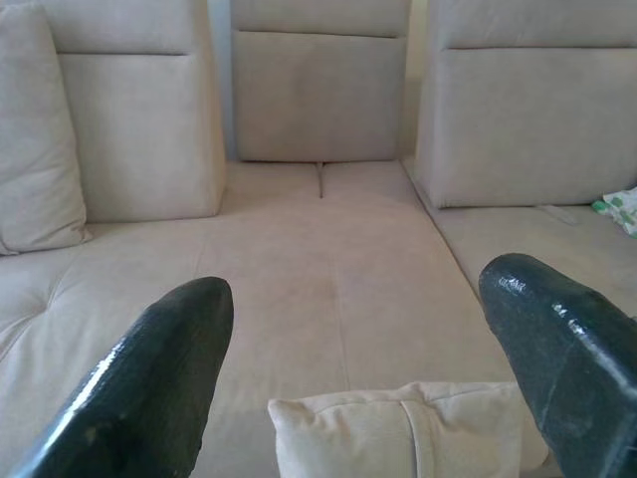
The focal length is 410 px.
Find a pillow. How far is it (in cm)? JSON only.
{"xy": [423, 430], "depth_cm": 43.4}
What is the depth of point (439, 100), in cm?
101.4
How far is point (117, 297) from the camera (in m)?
0.81
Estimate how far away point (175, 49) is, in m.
0.93
